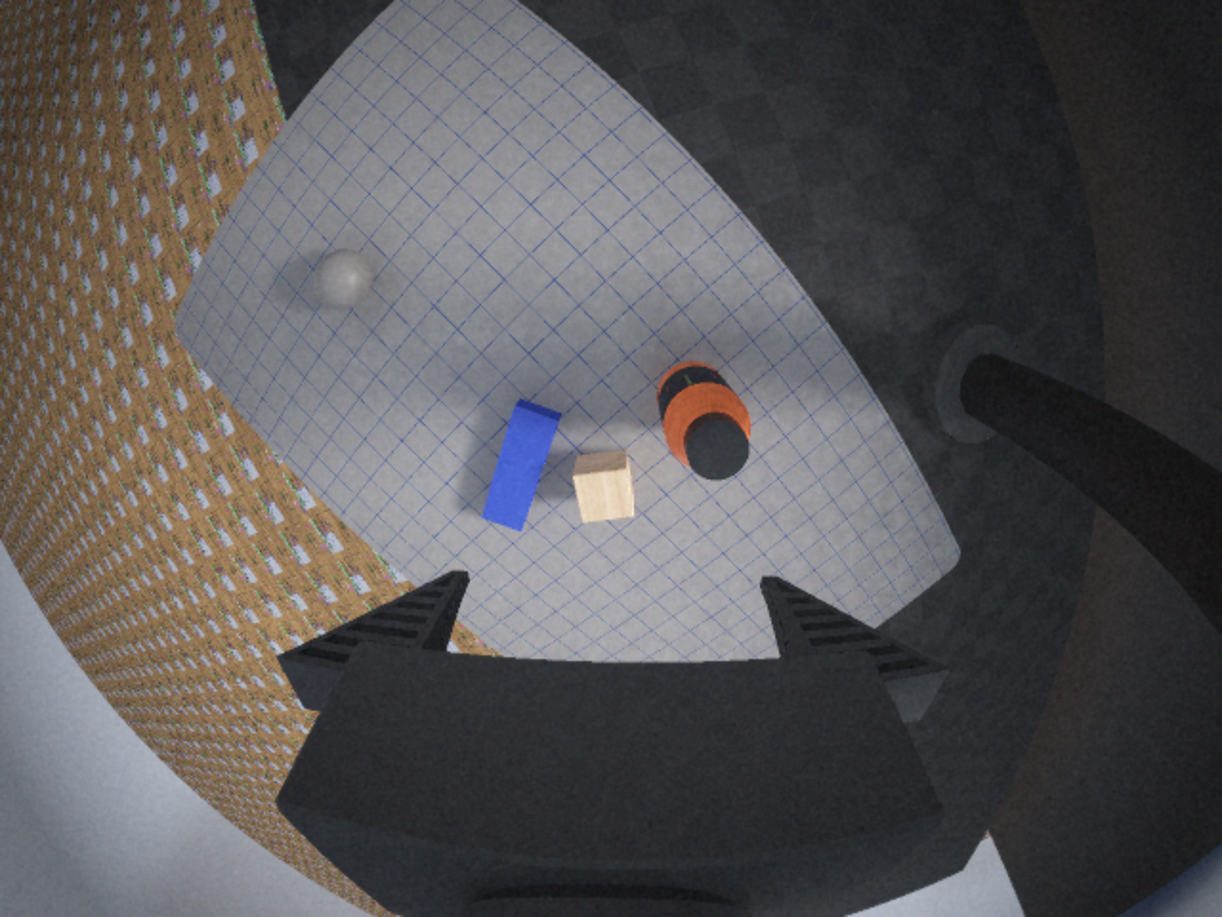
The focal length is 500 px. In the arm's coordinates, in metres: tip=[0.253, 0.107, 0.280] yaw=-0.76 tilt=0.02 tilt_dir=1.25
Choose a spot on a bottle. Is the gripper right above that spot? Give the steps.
Bottle: at (703, 421)
Going straight down, the gripper lands at: (620, 407)
Offset right in the picture ≈ 0.039 m
Offset up in the picture ≈ 0.022 m (measured parallel to the ground, though from here the point appears below the landing spot)
Picture right, in the arm's axes = (cos(yaw), sin(yaw)) = (cos(-0.76), sin(-0.76)) = (0.725, -0.689)
Picture up, in the arm's axes = (-sin(yaw), cos(yaw)) = (0.689, 0.725)
Move = offset right × picture right + offset up × picture up = 0.039 × (0.725, -0.689) + 0.022 × (0.689, 0.725) = (0.043, -0.011) m
New position = tip + move = (0.253, 0.107) + (0.043, -0.011) = (0.296, 0.096) m
Distance to move = √(0.043² + (-0.011)²) = 0.044 m
Lined up (within 0.02 m)? 0.044 ≥ 0.02, so no
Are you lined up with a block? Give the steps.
Block: at (520, 463)
Going straight down, the gripper lands at: (620, 407)
Offset right in the picture ≈ -0.064 m
Offset up in the picture ≈ -0.034 m
Picture right, in the arm's axes = (cos(yaw), sin(yaw)) = (cos(-0.76), sin(-0.76)) = (0.725, -0.689)
Picture up, in the arm's axes = (-sin(yaw), cos(yaw)) = (0.689, 0.725)
Move = offset right × picture right + offset up × picture up = -0.064 × (0.725, -0.689) + (-0.034) × (0.689, 0.725) = (-0.070, 0.019) m
New position = tip + move = (0.253, 0.107) + (-0.070, 0.019) = (0.183, 0.126) m
Distance to move = √((-0.070)² + 0.019²) = 0.073 m
Lined up (within 0.02 m)? 0.073 ≥ 0.02, so no
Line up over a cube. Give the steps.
Cube: at (604, 486)
Going straight down, the gripper lands at: (620, 407)
Offset right in the picture ≈ -0.008 m
Offset up in the picture ≈ -0.041 m
Picture right, in the arm's axes = (cos(yaw), sin(yaw)) = (cos(-0.76), sin(-0.76)) = (0.725, -0.689)
Picture up, in the arm's axes = (-sin(yaw), cos(yaw)) = (0.689, 0.725)
Move = offset right × picture right + offset up × picture up = -0.008 × (0.725, -0.689) + (-0.041) × (0.689, 0.725) = (-0.034, -0.024) m
New position = tip + move = (0.253, 0.107) + (-0.034, -0.024) = (0.219, 0.083) m
Distance to move = √((-0.034)² + (-0.024)²) = 0.042 m
Lined up before moving (within 0.02 m)? 0.042 ≥ 0.02, so no
